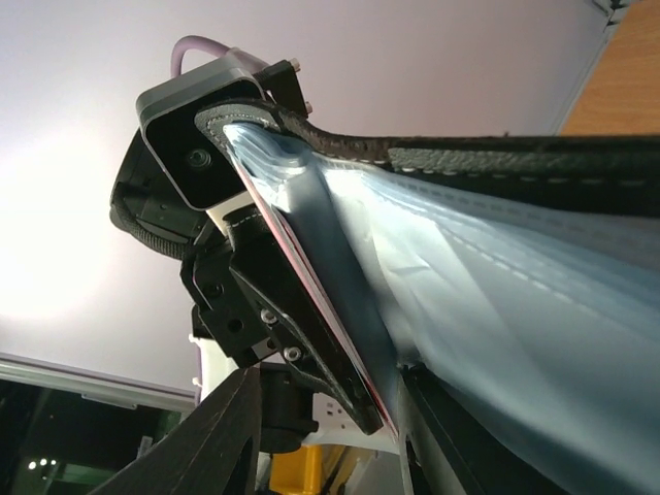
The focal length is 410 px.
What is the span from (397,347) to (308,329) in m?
0.040

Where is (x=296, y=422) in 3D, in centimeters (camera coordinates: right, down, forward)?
(-3.6, 20.9, 47.6)

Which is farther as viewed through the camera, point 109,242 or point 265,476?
point 265,476

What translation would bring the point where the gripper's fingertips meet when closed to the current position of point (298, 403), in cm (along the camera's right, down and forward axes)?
(-3.5, 16.0, 39.8)

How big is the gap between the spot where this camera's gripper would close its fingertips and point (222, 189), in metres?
0.089

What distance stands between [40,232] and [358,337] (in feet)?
2.470

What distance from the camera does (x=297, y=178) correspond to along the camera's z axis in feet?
0.258

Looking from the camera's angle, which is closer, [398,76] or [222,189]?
[222,189]

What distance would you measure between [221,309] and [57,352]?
74.9 centimetres

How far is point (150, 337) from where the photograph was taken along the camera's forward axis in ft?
2.533

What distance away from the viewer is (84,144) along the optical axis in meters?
0.635

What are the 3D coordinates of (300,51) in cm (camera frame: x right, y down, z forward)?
(-4.3, -31.6, 66.0)

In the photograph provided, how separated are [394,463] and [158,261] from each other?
2.068 feet

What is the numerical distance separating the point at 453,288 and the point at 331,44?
0.687m

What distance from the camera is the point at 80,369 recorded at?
767mm

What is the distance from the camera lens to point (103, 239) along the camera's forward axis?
0.691 m

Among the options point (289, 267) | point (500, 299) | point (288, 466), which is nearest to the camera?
point (500, 299)

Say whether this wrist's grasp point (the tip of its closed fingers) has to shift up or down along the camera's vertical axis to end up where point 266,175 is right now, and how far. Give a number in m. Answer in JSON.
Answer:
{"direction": "up", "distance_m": 0.049}

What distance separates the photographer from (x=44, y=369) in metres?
0.739

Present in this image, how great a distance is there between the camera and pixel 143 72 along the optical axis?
0.620 metres

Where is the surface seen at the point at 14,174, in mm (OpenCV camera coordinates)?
(-491, -110, 630)

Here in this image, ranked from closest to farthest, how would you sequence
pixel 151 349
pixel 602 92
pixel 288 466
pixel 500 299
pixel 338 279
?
pixel 500 299, pixel 338 279, pixel 602 92, pixel 151 349, pixel 288 466

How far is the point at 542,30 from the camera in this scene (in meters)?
0.740

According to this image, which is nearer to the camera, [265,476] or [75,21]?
[75,21]

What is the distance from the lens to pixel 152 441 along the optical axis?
34.16 inches

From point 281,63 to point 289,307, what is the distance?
85 millimetres

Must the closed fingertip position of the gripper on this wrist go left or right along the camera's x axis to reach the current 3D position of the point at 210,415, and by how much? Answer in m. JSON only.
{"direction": "left", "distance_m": 0.020}
